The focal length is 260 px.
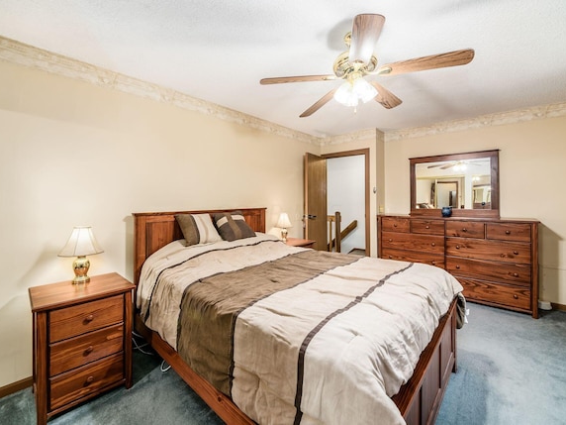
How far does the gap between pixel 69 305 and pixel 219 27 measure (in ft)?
6.64

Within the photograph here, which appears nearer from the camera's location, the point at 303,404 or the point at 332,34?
the point at 303,404

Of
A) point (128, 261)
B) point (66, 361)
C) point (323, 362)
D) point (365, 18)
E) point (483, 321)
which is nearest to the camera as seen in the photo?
point (323, 362)

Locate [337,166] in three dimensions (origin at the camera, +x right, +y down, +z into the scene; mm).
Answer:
(1281, -1073, 6176)

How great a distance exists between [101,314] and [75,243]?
54 centimetres

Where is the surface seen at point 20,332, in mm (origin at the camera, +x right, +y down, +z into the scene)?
(-1907, 867, 1854)

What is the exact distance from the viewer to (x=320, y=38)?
1.83m

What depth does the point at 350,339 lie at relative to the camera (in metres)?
1.01

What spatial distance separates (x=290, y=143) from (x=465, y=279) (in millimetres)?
3046

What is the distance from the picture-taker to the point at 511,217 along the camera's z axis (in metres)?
3.46

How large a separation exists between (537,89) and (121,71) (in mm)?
4055

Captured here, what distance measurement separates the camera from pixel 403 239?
3824 millimetres

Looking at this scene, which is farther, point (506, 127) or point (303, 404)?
point (506, 127)

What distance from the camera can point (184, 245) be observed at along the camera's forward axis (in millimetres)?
2495

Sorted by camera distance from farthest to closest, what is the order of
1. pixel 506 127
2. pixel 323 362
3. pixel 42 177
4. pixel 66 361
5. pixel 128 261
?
1. pixel 506 127
2. pixel 128 261
3. pixel 42 177
4. pixel 66 361
5. pixel 323 362

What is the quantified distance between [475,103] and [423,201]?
57.7 inches

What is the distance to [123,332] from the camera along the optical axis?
71.8 inches

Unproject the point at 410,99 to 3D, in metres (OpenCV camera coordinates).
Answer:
(1.42, -1.27, 2.97)

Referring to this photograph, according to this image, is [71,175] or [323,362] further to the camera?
[71,175]

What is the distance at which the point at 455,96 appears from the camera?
2.88m

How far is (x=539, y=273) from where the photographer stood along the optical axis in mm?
3295

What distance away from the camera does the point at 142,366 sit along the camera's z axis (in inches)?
82.1

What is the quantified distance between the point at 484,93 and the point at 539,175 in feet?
4.55
